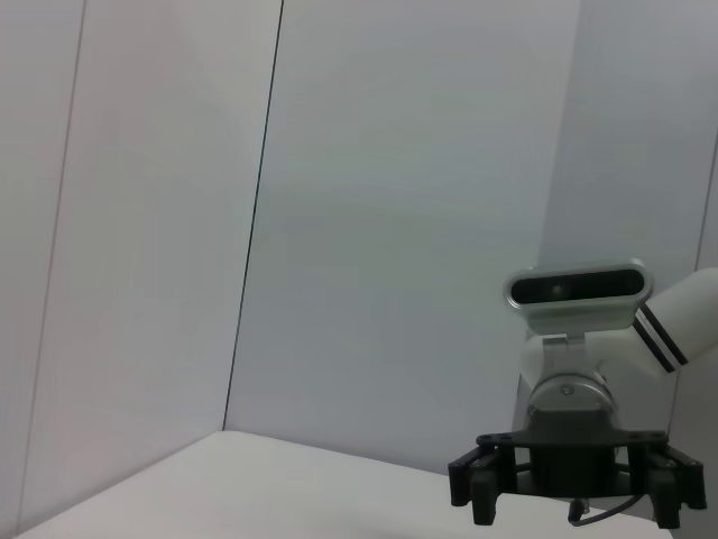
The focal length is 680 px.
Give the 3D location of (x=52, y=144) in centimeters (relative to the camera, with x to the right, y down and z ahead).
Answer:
(-25.1, -10.8, 57.9)

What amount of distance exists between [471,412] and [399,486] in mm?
137

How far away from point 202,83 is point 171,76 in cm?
6.9

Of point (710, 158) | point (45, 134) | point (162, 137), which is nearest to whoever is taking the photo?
point (45, 134)

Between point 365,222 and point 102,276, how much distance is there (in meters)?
0.373

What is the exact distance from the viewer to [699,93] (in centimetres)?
135.4

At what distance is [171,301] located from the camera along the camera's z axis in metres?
0.798

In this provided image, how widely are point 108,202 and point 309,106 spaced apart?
37.3 centimetres

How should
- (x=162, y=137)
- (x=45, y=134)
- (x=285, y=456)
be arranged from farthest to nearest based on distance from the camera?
(x=285, y=456) > (x=162, y=137) > (x=45, y=134)

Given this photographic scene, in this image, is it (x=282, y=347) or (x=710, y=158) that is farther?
(x=710, y=158)

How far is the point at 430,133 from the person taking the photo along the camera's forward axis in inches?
35.96

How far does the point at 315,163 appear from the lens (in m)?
0.944

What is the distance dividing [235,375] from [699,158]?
3.257 feet

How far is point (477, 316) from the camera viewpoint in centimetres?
89.3

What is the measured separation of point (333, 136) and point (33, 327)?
48.5 cm

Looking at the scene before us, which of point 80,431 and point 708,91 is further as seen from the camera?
point 708,91

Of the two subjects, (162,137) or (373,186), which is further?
(373,186)

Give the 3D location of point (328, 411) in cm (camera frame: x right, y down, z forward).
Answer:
(-3.2, 19.0, 93.2)

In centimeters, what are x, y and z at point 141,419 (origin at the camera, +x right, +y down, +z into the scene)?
(-23.9, 16.8, 78.5)

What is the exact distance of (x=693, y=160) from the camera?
4.412ft

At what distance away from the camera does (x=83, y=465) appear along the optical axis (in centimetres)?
69.4

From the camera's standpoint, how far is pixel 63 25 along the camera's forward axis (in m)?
0.554

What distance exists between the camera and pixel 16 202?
0.555m
